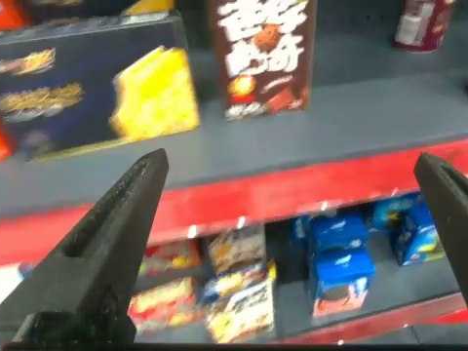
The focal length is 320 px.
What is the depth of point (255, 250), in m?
0.58
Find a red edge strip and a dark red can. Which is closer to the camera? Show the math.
Red edge strip: at (289, 193), depth ≈ 29.4 cm
Dark red can: at (425, 19), depth ≈ 42.0 cm
Depths: 29.4 < 42.0
Closer to the camera: red edge strip
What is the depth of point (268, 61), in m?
0.31
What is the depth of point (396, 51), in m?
0.46
